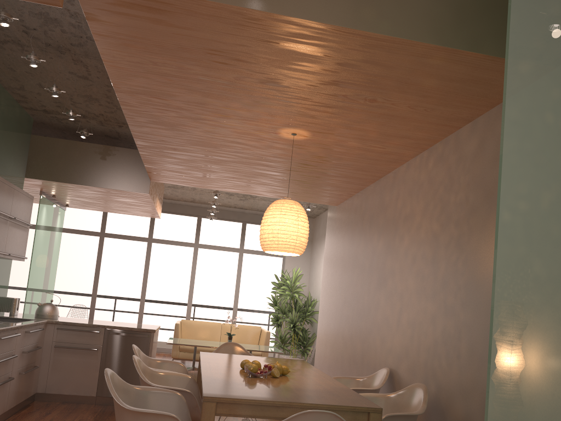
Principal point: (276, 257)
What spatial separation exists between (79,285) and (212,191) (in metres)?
3.67

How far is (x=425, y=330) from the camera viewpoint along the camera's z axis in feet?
12.6

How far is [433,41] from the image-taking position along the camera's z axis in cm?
257

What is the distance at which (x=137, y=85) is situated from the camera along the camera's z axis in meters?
3.47

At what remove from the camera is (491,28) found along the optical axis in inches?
104

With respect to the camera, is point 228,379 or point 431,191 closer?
point 228,379

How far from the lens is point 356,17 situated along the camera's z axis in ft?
8.23

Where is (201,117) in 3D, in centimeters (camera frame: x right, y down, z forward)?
(-62, -115, 396)

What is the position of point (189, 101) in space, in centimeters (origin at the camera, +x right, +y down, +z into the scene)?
(-66, -118, 366)

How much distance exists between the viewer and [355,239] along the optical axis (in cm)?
585

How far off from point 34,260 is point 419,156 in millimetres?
5592

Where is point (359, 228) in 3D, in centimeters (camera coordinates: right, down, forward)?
(98, -34, 577)

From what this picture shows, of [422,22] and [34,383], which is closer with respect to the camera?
[422,22]

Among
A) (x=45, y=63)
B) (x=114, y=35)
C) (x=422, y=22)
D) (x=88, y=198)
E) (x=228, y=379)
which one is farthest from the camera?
(x=88, y=198)

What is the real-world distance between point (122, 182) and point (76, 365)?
7.90 ft

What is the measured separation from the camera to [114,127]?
247 inches

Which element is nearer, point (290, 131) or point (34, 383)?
point (290, 131)

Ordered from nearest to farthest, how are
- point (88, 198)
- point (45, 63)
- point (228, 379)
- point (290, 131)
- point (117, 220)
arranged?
point (228, 379) → point (290, 131) → point (45, 63) → point (88, 198) → point (117, 220)

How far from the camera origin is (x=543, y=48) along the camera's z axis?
4.78 ft

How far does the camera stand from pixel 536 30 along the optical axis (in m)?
1.46

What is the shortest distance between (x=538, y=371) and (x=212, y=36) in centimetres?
233

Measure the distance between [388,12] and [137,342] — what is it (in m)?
4.40

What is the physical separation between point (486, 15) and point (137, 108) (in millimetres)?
2602
